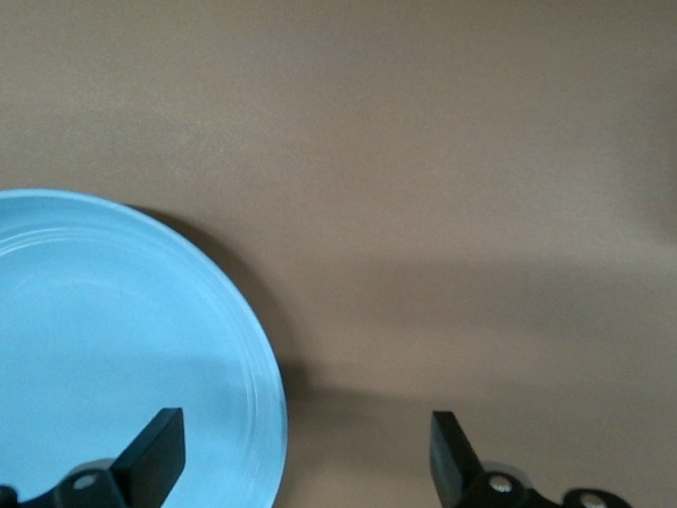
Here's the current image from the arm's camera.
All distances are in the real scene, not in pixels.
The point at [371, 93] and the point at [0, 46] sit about 17 centimeters from each other.
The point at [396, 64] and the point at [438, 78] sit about 2 centimeters from each other.
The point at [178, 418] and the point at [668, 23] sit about 26 centimeters from each other.
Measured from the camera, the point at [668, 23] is 19 centimeters away.
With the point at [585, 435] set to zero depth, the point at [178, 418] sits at -7 centimeters.
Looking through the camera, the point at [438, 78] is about 20 centimeters away.
